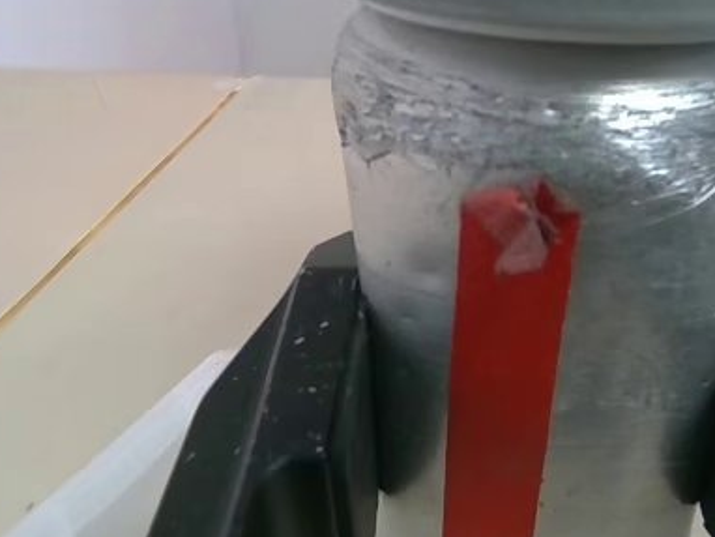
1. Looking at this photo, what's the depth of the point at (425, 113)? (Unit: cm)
6.0 centimetres
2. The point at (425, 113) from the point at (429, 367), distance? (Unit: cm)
2.5 centimetres
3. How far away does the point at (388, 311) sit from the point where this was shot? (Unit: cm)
7.2 centimetres
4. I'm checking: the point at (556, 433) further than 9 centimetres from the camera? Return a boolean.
false
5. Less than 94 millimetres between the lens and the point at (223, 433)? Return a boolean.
true
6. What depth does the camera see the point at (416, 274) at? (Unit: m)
0.067 metres
